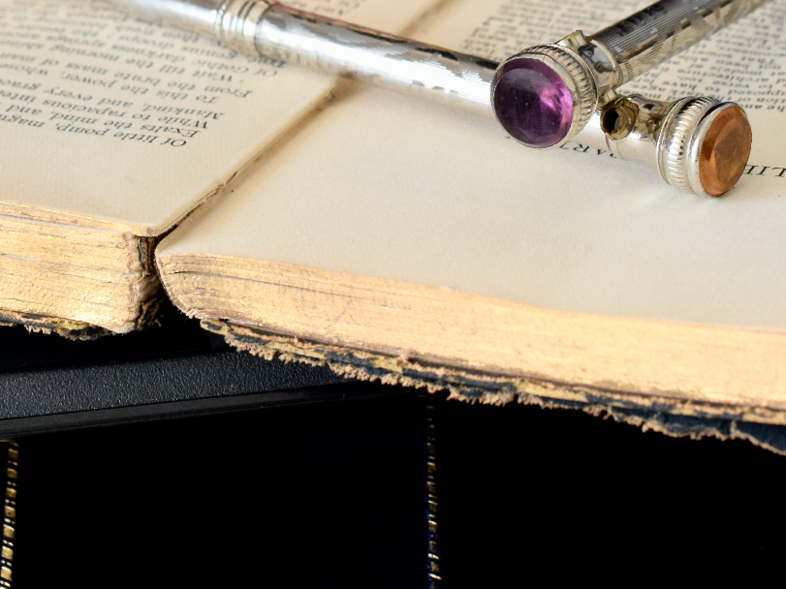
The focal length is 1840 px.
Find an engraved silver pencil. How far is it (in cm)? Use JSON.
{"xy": [675, 24], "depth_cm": 24.9}
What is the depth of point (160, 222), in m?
0.234
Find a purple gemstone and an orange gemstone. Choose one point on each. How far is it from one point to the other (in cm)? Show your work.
Purple gemstone: at (533, 103), depth ≈ 23.3 cm
Orange gemstone: at (725, 150), depth ≈ 23.2 cm
Difference across the image ≈ 2.5 cm
Depth difference = 23.3 - 23.2 = 0.1 cm
Straight-line distance = √(difference across the image² + depth difference²) = √(2.5² + 0.1²) = 2.5 cm
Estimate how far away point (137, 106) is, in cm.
26.4
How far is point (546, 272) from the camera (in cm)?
22.2
